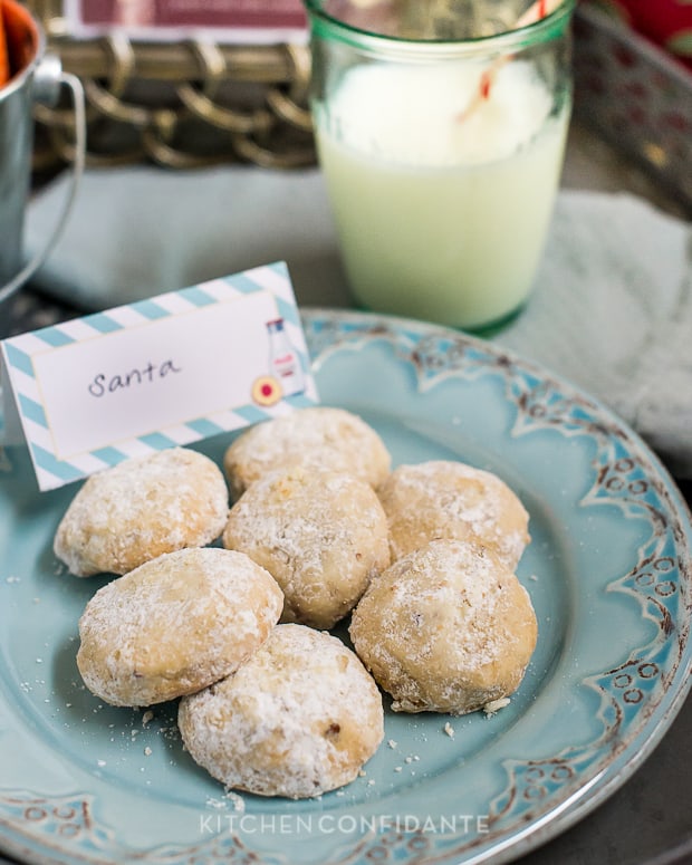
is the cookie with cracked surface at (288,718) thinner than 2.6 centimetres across no
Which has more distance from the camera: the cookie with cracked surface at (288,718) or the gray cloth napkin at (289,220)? the gray cloth napkin
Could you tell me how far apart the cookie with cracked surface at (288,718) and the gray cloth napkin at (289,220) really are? 0.249 metres
